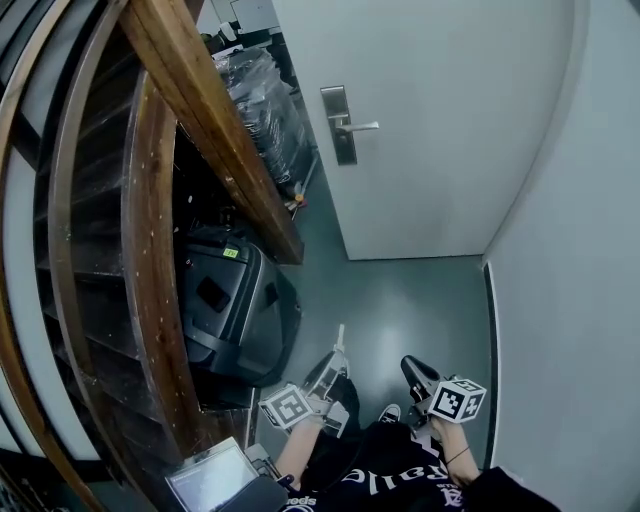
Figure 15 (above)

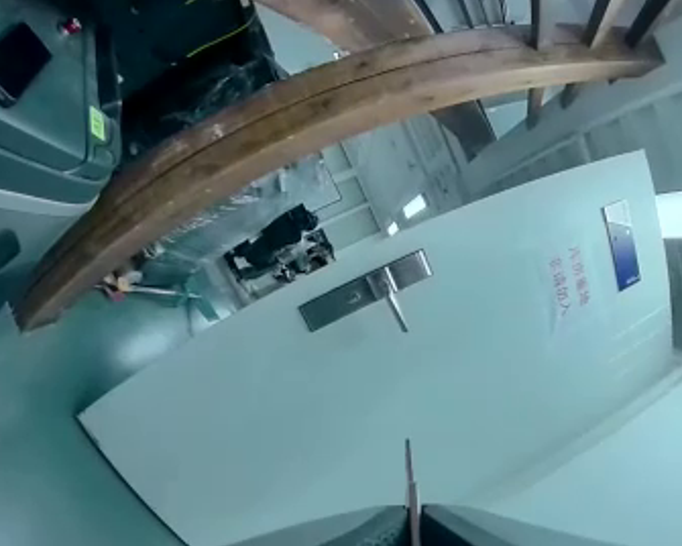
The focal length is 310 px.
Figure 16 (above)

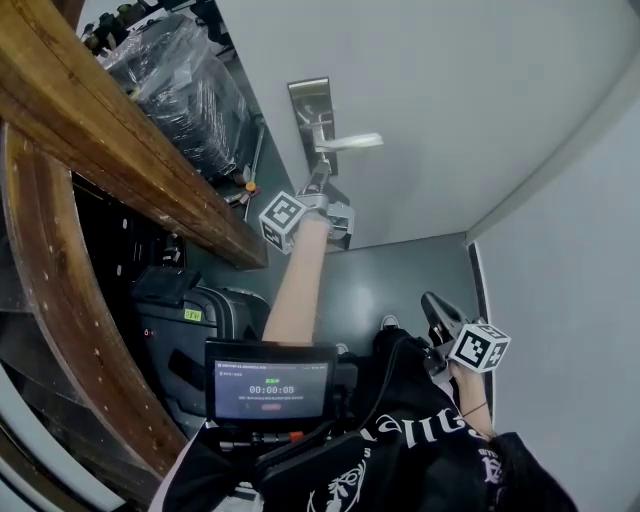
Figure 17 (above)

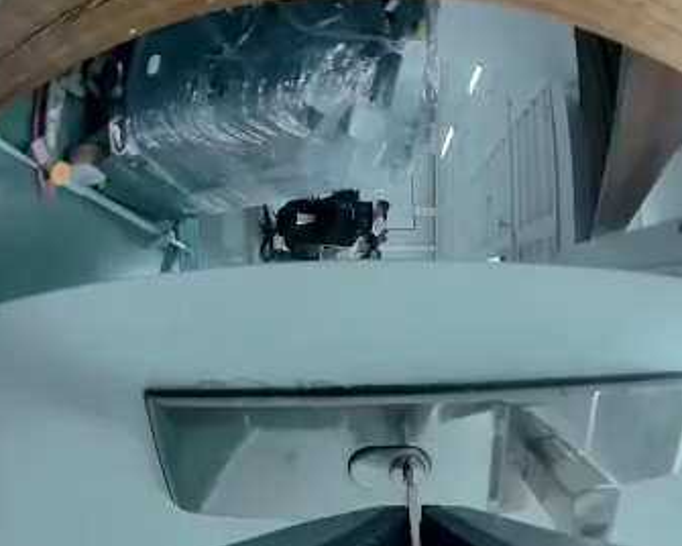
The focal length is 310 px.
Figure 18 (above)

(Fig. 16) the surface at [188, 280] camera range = 202.4 cm
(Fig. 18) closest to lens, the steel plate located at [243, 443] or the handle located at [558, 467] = the handle
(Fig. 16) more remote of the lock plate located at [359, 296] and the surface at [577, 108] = the surface at [577, 108]
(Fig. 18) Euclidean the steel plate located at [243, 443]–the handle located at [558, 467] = 14.9 cm
